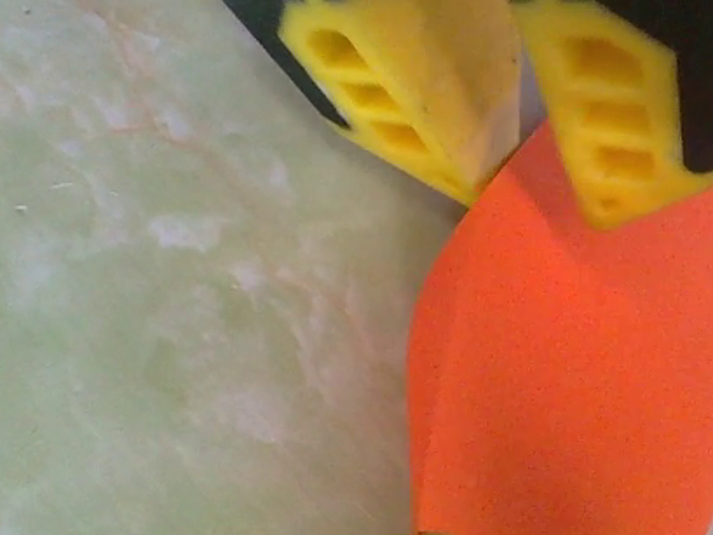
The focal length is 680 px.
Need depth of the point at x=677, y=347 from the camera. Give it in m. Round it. 0.16 m or so.
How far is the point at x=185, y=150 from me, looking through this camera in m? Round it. Roughly 0.14 m from the viewpoint.
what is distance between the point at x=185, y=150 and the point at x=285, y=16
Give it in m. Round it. They're about 0.05 m apart.
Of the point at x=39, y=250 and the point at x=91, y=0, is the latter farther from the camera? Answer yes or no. yes
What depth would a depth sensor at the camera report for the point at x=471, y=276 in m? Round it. Its depth is about 0.15 m.
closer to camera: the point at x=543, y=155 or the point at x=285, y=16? That would be the point at x=285, y=16.
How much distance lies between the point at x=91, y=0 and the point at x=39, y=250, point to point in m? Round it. 0.06 m
